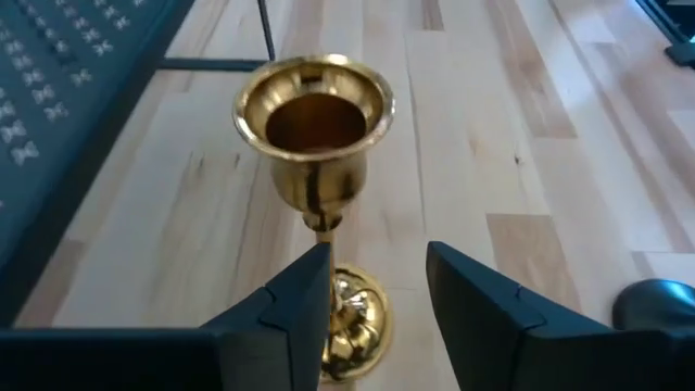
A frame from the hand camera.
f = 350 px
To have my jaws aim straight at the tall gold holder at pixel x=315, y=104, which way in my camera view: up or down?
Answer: Up
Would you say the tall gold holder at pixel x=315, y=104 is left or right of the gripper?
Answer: Left
